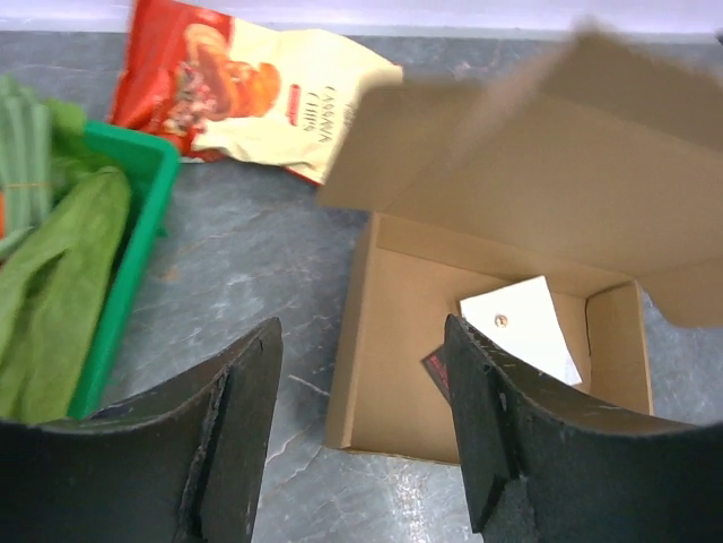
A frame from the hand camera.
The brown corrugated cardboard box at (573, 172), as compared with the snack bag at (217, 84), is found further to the right in the image.
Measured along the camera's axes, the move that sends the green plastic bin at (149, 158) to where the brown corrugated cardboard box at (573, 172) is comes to 298 mm right, 33 mm down and 96 mm back.
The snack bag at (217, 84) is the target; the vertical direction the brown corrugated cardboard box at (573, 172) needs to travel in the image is up.
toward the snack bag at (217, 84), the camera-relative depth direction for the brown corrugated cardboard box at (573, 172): farther
